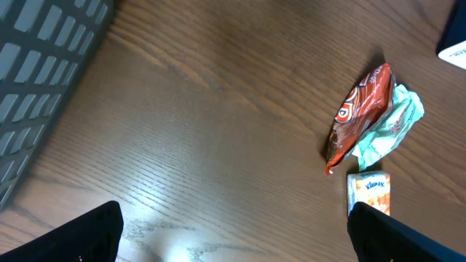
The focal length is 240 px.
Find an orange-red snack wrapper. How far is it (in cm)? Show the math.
Position in the image: (368, 104)
Endpoints: (343, 105), (368, 128)
Size in the image = sqrt((368 - 343)**2 + (128 - 105)**2) = 34 px
Actual size ~ 4.6 cm
Depth = focal length * actual size / size in the image = 240 * 4.6 / 34 = 32.5 cm
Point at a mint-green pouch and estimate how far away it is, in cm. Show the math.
Position in the image: (381, 139)
Endpoints: (360, 170), (414, 93)
Size in the image = sqrt((414 - 360)**2 + (170 - 93)**2) = 94 px
Actual size ~ 12.5 cm
Depth = focal length * actual size / size in the image = 240 * 12.5 / 94 = 31.9 cm
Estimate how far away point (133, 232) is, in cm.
31.6
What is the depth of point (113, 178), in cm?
30.7
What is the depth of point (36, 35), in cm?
18.9
